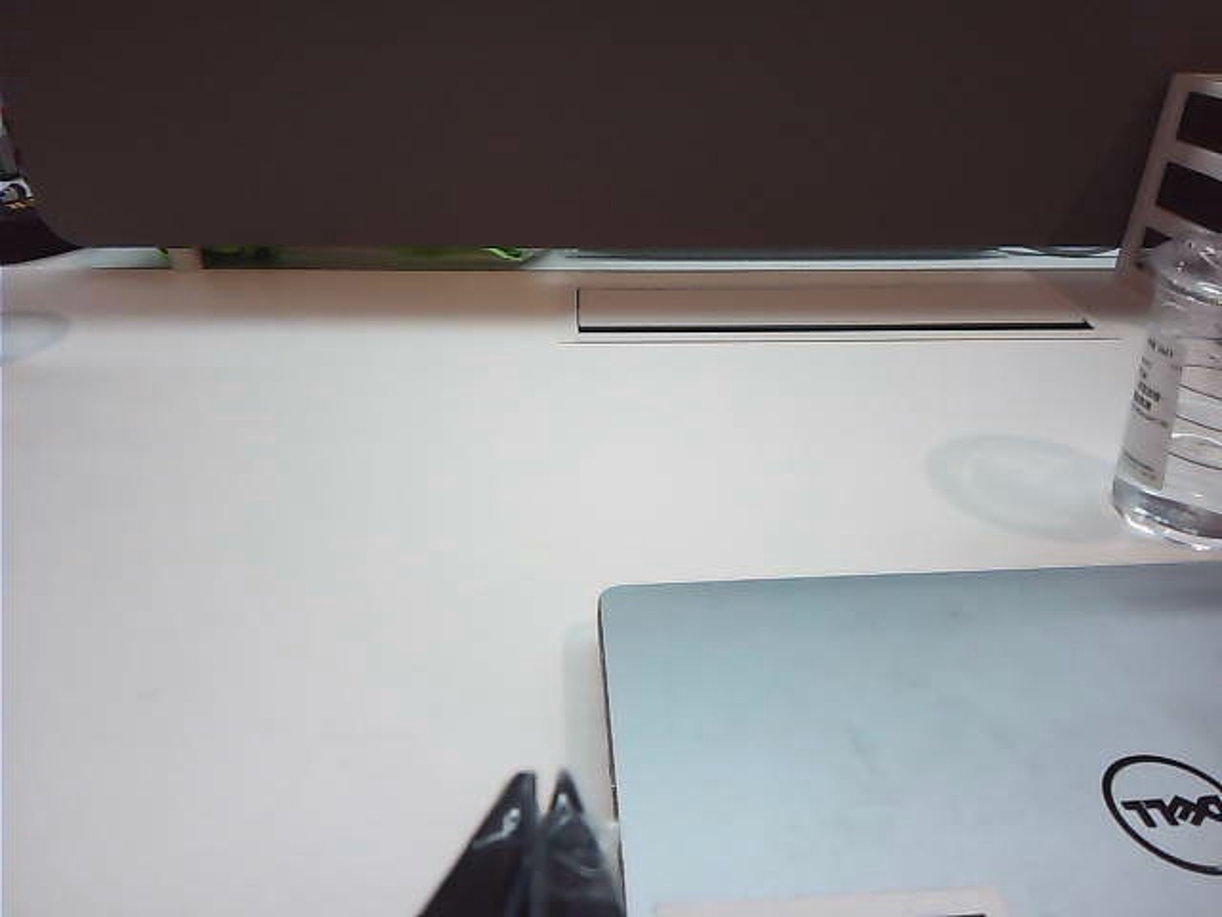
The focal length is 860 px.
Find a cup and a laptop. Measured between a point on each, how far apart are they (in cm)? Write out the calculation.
Cup: pixel (1175, 392), depth ≈ 36.9 cm
Laptop: pixel (917, 734), depth ≈ 27.0 cm
Difference across the image ≈ 18.2 cm
Depth difference = 36.9 - 27.0 = 9.9 cm
Total distance = sqrt(difference across the image^2 + depth difference^2) = sqrt(18.2^2 + 9.9^2) = 20.7 cm
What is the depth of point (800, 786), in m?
0.252
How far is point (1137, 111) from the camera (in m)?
0.671
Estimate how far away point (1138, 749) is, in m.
0.266
